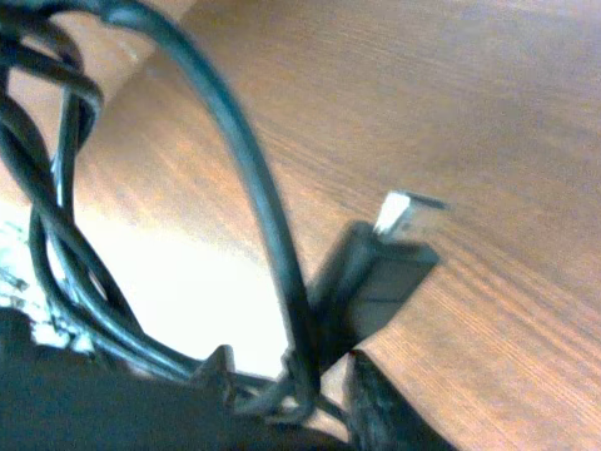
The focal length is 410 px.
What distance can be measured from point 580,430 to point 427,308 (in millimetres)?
122

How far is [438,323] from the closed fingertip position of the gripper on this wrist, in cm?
26.0

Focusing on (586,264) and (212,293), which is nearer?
(586,264)

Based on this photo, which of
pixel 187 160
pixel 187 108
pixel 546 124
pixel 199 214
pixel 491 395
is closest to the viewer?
pixel 491 395

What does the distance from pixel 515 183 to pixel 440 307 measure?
12.4 centimetres

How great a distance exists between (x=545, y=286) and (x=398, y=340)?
0.12 metres

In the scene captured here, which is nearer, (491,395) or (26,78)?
(491,395)

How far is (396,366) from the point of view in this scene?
328mm

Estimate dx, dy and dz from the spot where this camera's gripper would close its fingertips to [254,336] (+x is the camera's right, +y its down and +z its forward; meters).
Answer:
(-0.044, 0.077, 0.314)

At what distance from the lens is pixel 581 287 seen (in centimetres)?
28.9

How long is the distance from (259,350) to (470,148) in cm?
27.9

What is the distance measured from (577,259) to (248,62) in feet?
1.76

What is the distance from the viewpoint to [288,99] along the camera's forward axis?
553 mm

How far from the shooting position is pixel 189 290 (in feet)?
1.59

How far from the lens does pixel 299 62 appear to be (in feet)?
1.90

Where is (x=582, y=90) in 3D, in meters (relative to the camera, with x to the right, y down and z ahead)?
(0.244, -0.116, 0.352)

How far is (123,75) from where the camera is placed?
858 mm

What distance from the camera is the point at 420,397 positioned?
0.31 metres

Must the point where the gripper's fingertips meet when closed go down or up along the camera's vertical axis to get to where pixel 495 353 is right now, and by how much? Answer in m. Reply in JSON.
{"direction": "down", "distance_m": 0.059}

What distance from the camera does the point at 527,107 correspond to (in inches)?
14.58

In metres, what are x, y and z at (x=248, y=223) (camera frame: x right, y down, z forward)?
(-0.062, -0.002, 0.485)

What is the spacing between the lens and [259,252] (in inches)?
17.96

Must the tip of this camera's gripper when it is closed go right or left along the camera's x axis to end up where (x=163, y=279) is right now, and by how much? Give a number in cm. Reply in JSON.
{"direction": "left", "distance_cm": 17.4}

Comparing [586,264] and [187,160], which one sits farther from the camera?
[187,160]

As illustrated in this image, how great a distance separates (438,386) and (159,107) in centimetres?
65.6

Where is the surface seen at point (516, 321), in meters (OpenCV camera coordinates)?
(0.158, 0.070, 0.299)

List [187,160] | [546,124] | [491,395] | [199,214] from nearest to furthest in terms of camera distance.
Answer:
[491,395]
[546,124]
[199,214]
[187,160]
